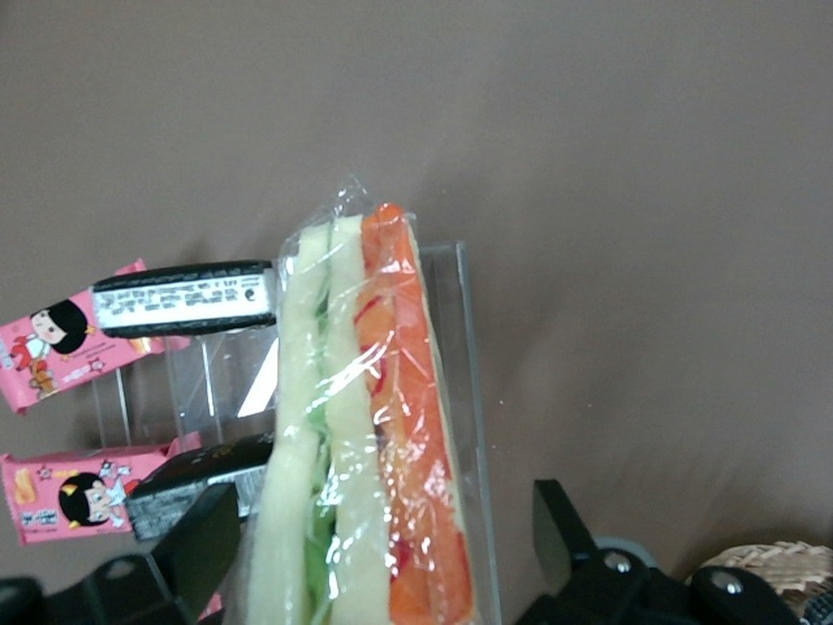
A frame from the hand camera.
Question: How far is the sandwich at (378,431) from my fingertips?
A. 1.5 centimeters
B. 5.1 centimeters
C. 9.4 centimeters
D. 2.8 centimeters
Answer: D.

